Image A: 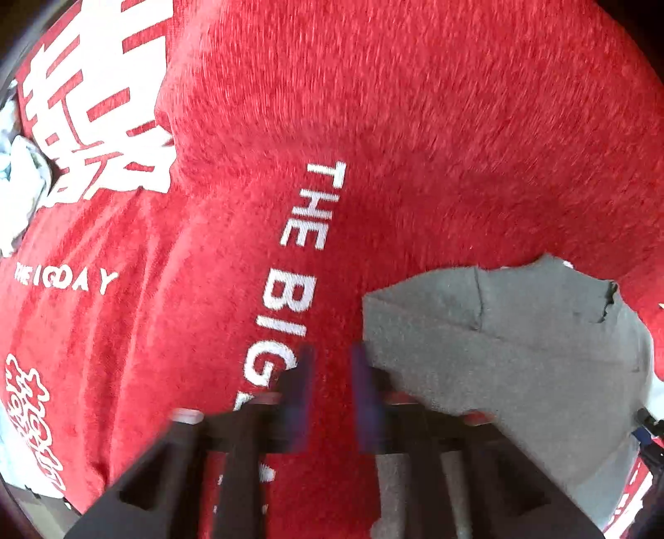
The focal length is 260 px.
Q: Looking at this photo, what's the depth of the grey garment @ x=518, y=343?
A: From the lens, the grey garment @ x=518, y=343 is about 0.149 m away.
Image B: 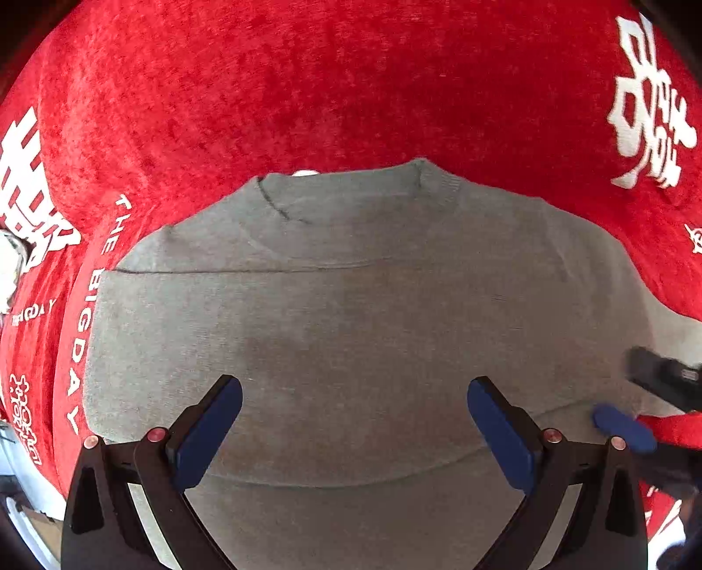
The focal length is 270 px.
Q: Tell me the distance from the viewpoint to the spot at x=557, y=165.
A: In camera coordinates, the spot at x=557, y=165 has a depth of 0.156 m.
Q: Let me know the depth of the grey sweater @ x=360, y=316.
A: From where the picture was taken, the grey sweater @ x=360, y=316 is about 0.160 m away.
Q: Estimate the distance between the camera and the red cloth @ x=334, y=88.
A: The estimated depth of the red cloth @ x=334, y=88 from the camera is 0.131 m.
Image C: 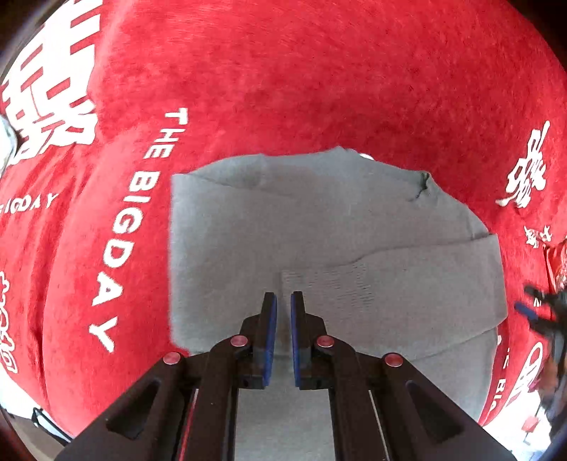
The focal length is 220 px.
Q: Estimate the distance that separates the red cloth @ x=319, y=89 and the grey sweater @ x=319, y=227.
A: From the red cloth @ x=319, y=89 to the grey sweater @ x=319, y=227 it is 0.141 m.
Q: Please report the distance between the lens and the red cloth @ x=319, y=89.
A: From the lens, the red cloth @ x=319, y=89 is about 0.178 m away.
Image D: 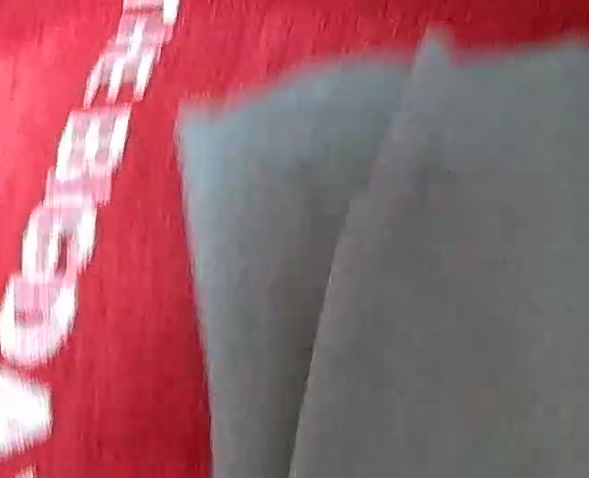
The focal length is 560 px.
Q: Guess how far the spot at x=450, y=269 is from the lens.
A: The camera's distance to the spot at x=450, y=269 comes out to 0.188 m.
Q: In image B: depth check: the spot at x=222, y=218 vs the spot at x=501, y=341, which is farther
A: Between the spot at x=222, y=218 and the spot at x=501, y=341, the more distant from the lens is the spot at x=222, y=218.
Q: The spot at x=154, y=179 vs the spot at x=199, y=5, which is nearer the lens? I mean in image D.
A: Of the spot at x=154, y=179 and the spot at x=199, y=5, the one in front from the camera's view is the spot at x=154, y=179.
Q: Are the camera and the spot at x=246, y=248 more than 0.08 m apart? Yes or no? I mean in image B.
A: yes
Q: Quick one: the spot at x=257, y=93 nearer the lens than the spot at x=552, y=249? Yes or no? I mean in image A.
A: yes
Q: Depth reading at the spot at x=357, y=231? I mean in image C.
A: The estimated depth of the spot at x=357, y=231 from the camera is 0.211 m.
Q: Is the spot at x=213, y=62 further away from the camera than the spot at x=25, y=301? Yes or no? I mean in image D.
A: yes
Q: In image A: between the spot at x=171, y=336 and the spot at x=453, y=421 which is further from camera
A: Of the two, the spot at x=171, y=336 and the spot at x=453, y=421, the farther is the spot at x=171, y=336.
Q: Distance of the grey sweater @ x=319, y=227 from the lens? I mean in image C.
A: The depth of the grey sweater @ x=319, y=227 is 0.204 m.
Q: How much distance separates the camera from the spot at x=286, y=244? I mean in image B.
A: Relative to the camera, the spot at x=286, y=244 sits at a depth of 0.182 m.
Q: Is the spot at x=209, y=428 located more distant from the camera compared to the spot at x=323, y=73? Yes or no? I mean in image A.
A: no
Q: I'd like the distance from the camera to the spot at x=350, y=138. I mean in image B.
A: The depth of the spot at x=350, y=138 is 0.172 m.
